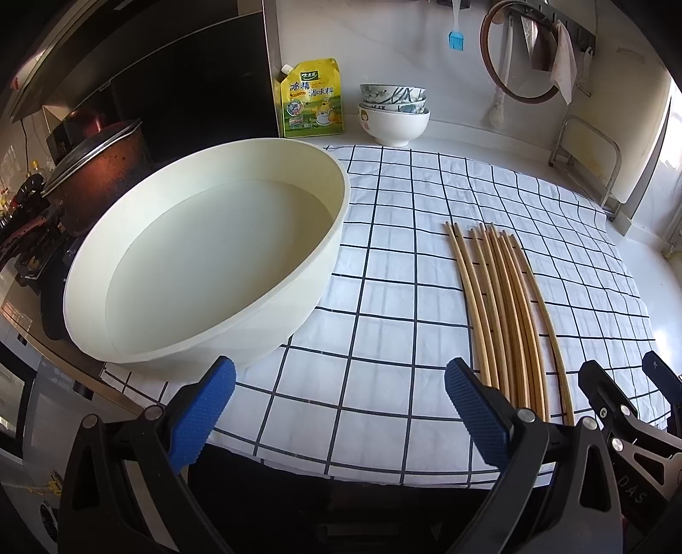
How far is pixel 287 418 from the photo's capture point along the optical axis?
15.4 cm

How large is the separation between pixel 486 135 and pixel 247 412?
65.2cm

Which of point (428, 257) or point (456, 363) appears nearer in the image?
point (456, 363)

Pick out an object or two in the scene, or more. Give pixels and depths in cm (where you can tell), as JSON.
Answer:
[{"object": "dark lidded pot", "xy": [94, 179]}, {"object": "large cream basin", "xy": [205, 264], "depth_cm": 21.6}, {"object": "yellow seasoning pouch", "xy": [311, 105], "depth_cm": 43.6}]

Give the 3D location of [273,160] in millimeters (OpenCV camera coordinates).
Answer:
(-80, -149, 278)

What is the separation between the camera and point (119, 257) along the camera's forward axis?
0.23 meters

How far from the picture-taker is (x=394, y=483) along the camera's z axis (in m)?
0.12

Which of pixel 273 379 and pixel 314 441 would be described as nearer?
pixel 314 441

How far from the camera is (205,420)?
0.246 ft

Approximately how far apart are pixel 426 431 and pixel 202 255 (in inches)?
9.44

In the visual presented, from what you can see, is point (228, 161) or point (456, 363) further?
point (228, 161)

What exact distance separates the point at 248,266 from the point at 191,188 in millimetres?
181

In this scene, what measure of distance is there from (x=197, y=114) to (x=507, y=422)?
0.63 metres

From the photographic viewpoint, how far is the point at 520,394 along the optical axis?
0.496 feet

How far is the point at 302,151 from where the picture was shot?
0.25 meters

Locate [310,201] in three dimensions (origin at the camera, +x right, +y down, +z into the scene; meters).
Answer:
(-0.032, -0.090, 0.266)

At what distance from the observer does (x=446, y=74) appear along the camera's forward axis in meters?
0.37

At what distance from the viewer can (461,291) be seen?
0.22 m
